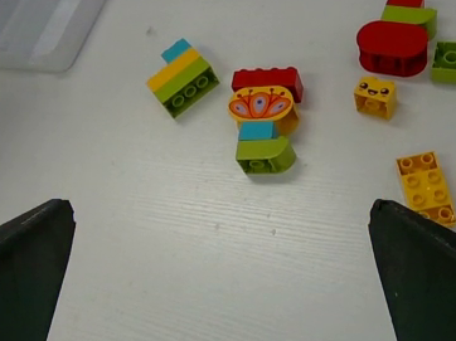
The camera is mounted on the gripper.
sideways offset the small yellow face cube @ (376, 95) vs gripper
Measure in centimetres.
right: 13.3 cm
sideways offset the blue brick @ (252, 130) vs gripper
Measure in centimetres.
right: 2.9 cm
